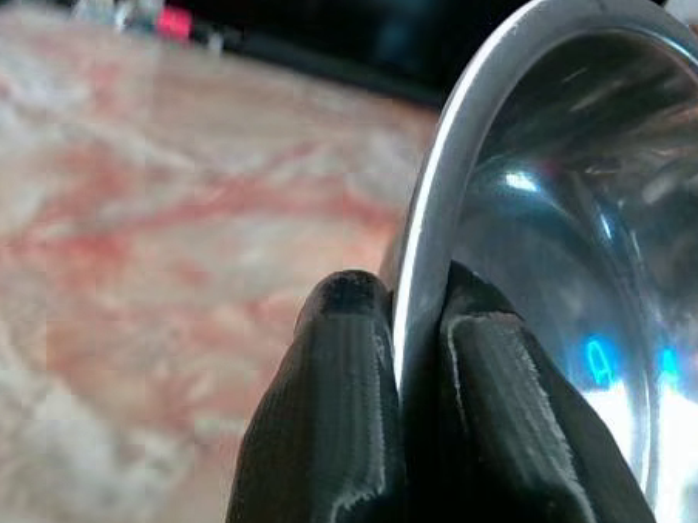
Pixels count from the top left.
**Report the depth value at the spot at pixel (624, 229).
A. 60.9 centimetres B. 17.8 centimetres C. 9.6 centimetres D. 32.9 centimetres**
B.

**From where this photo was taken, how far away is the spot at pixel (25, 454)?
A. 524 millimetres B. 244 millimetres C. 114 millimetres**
B.

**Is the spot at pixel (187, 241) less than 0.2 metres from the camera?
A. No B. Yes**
A.

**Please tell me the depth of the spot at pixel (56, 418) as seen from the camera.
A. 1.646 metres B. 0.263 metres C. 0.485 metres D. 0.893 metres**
B.

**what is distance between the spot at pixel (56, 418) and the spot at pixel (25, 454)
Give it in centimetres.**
2.1 centimetres

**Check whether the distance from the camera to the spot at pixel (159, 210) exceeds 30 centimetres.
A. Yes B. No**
A.

